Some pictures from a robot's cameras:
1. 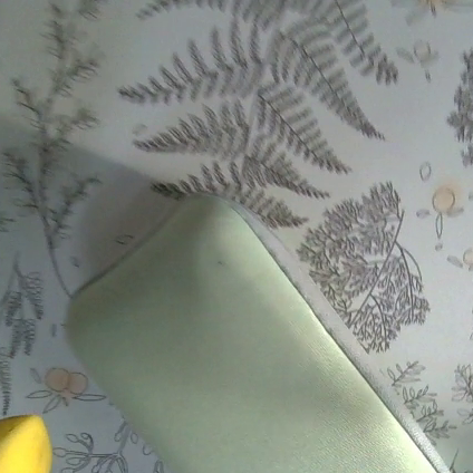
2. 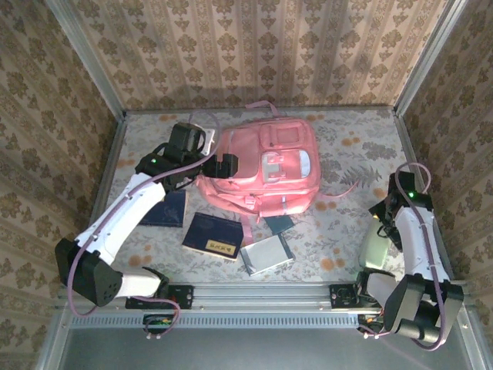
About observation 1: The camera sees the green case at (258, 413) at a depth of 13cm.
